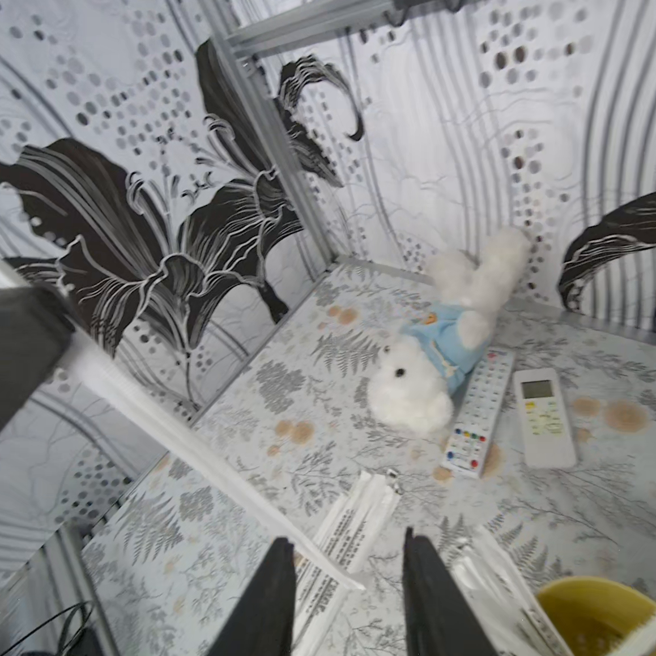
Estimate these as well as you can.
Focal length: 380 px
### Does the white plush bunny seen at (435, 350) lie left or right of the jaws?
My answer: right.

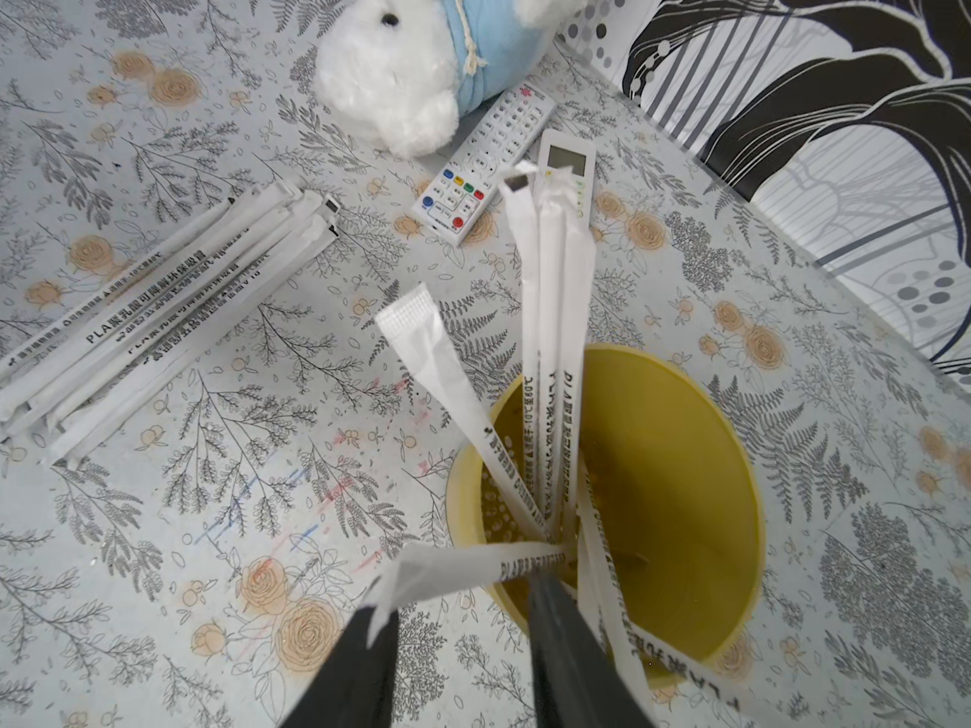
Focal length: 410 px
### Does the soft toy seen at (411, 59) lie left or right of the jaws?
My answer: left.

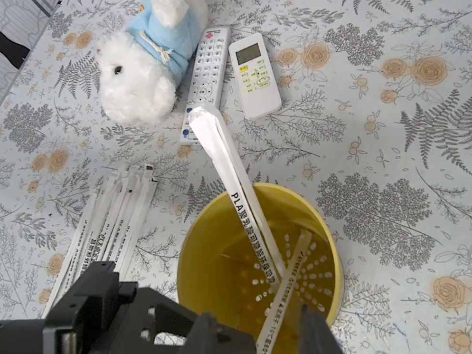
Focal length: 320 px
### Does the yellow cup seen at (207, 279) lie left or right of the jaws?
My answer: left.

